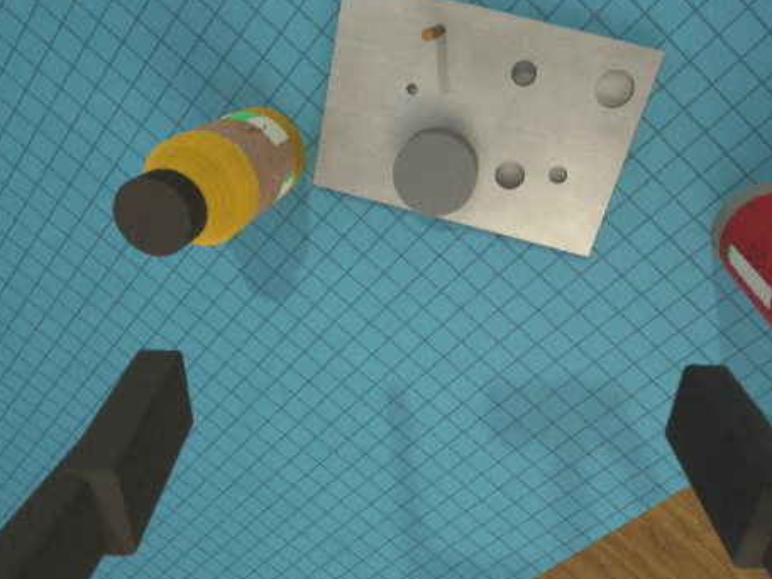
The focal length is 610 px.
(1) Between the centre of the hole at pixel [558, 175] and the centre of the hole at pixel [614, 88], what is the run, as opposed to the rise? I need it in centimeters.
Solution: 4.4
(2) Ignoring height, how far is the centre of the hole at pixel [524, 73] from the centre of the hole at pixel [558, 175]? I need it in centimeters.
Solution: 4.9
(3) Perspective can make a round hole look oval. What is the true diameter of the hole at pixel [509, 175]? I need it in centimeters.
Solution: 1.4
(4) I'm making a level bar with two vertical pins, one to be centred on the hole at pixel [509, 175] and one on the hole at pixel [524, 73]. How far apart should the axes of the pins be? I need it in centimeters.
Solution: 4.6
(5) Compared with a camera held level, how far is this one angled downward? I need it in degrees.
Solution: 62
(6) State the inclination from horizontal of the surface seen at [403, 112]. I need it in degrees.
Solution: 0
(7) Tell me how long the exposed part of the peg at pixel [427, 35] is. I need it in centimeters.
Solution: 4.5
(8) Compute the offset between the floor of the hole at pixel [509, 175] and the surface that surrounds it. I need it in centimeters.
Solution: 1.0
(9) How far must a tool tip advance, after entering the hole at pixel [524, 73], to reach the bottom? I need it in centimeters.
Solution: 1.1
